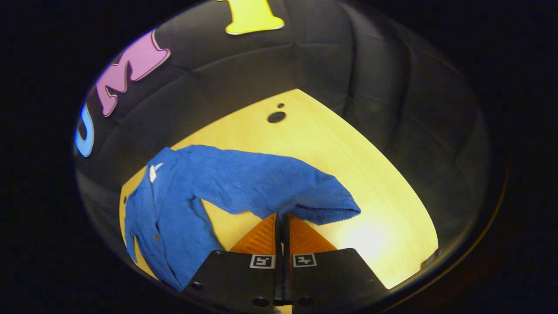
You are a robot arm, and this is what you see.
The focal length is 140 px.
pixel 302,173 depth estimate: 22 cm.
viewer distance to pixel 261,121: 38 cm.
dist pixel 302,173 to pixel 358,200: 11 cm.
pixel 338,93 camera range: 53 cm.
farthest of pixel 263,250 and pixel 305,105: Pixel 305,105.
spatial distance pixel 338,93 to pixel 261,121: 42 cm.
